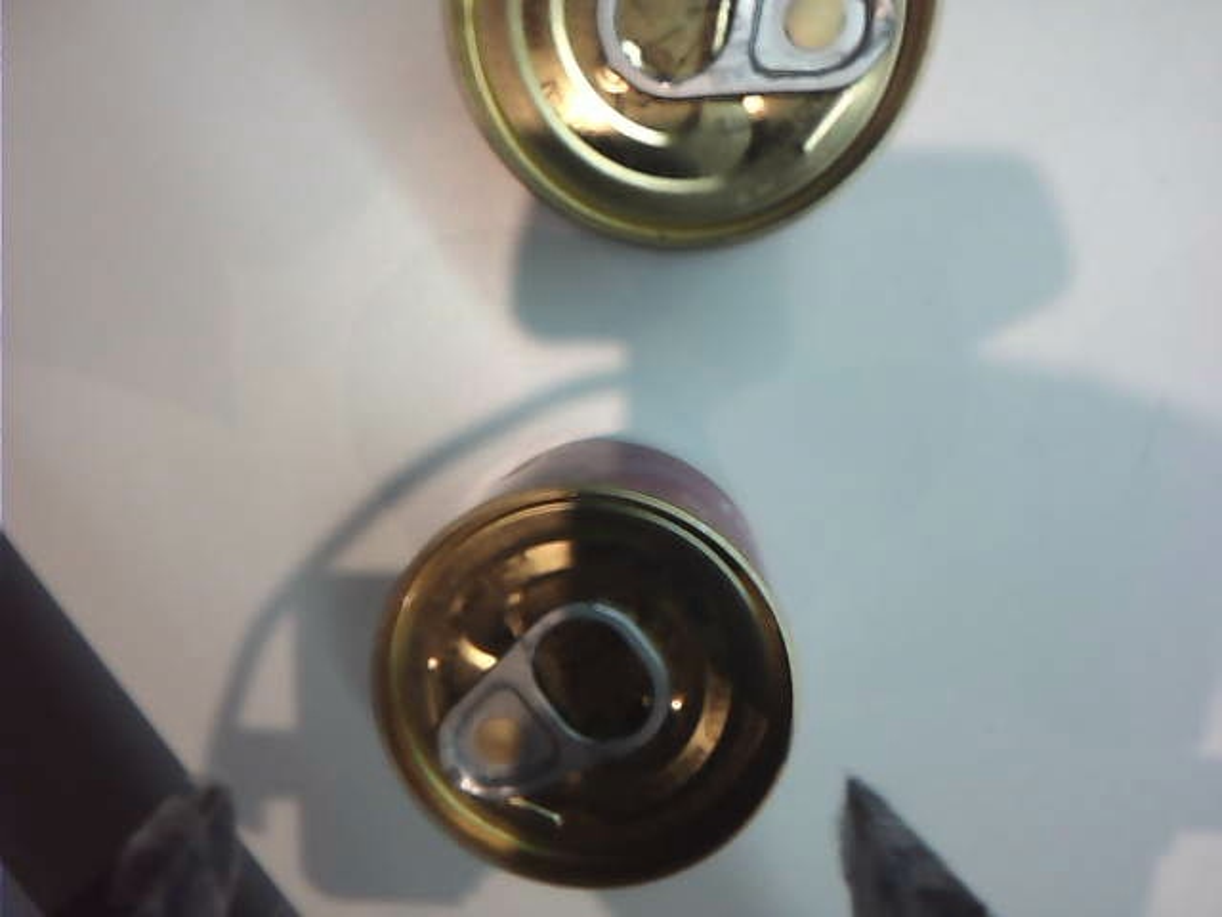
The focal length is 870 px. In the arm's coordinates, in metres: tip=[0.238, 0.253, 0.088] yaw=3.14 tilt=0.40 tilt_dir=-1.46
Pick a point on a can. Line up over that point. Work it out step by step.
Can: at (583, 686)
Spot straight below the gripper: (559, 728)
Gap right in the picture ≈ 0.003 m
Gap up in the picture ≈ 0.006 m
Picture right, in the arm's axes = (cos(yaw), sin(yaw)) = (cos(3.14), sin(3.14)) = (-1.000, 0.002)
Picture up, in the arm's axes = (-sin(yaw), cos(yaw)) = (-0.002, -1.000)
Move = gap right × picture right + gap up × picture up = 0.003 × (-1.000, 0.002) + 0.006 × (-0.002, -1.000) = (-0.003, -0.006) m
Target = tip + move = (0.238, 0.253) + (-0.003, -0.006) = (0.235, 0.247) m
Distance to move = √((-0.003)² + (-0.006)²) = 0.007 m
Lined up to begin with (within 0.02 m)? 0.007 < 0.02, so yes
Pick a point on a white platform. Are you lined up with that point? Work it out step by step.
White platform: at (294, 316)
Spot straight below the gripper: (559, 728)
Gap right in the picture ≈ -0.049 m
Gap up in the picture ≈ 0.052 m
Picture right, in the arm's axes = (cos(yaw), sin(yaw)) = (cos(3.14), sin(3.14)) = (-1.000, 0.002)
Picture up, in the arm's axes = (-sin(yaw), cos(yaw)) = (-0.002, -1.000)
Move = gap right × picture right + gap up × picture up = -0.049 × (-1.000, 0.002) + 0.052 × (-0.002, -1.000) = (0.049, -0.052) m
Target = tip + move = (0.238, 0.253) + (0.049, -0.052) = (0.287, 0.201) m
Distance to move = √(0.049² + (-0.052)²) = 0.071 m
Lined up (within 0.02 m)? 0.071 ≥ 0.02, so no
